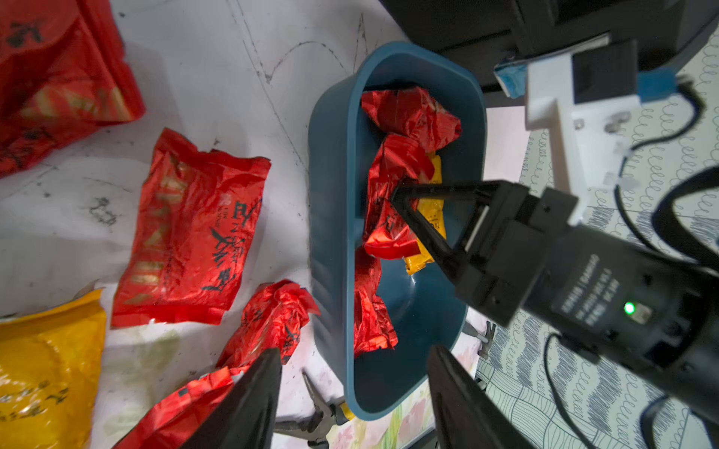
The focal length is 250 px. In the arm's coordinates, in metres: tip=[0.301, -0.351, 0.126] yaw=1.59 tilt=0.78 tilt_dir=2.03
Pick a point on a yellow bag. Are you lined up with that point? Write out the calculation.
Yellow bag: at (68, 367)
Going straight down, the gripper lands at: (280, 301)
Error right in the picture ≈ -0.082 m
Error up in the picture ≈ -0.005 m
Picture right, in the arm's axes = (cos(yaw), sin(yaw)) = (cos(1.59), sin(1.59)) = (-0.019, 1.000)
Picture up, in the arm's axes = (-sin(yaw), cos(yaw)) = (-1.000, -0.019)
Move = error right × picture right + error up × picture up = -0.082 × (-0.019, 1.000) + (-0.005) × (-1.000, -0.019) = (0.007, -0.082) m
New position = tip + move = (0.301, -0.351) + (0.007, -0.082) = (0.308, -0.433) m
Distance to move = √(0.007² + (-0.082)²) = 0.082 m
Lined up (within 0.02 m)? 0.082 ≥ 0.02, so no
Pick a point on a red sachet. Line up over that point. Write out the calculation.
Red sachet: at (200, 198)
Going straight down, the gripper lands at: (280, 301)
Error right in the picture ≈ -0.030 m
Error up in the picture ≈ 0.055 m
Picture right, in the arm's axes = (cos(yaw), sin(yaw)) = (cos(1.59), sin(1.59)) = (-0.019, 1.000)
Picture up, in the arm's axes = (-sin(yaw), cos(yaw)) = (-1.000, -0.019)
Move = error right × picture right + error up × picture up = -0.030 × (-0.019, 1.000) + 0.055 × (-1.000, -0.019) = (-0.054, -0.031) m
New position = tip + move = (0.301, -0.351) + (-0.054, -0.031) = (0.247, -0.382) m
Distance to move = √((-0.054)² + (-0.031)²) = 0.062 m
Lined up to begin with (within 0.02 m)? 0.062 ≥ 0.02, so no
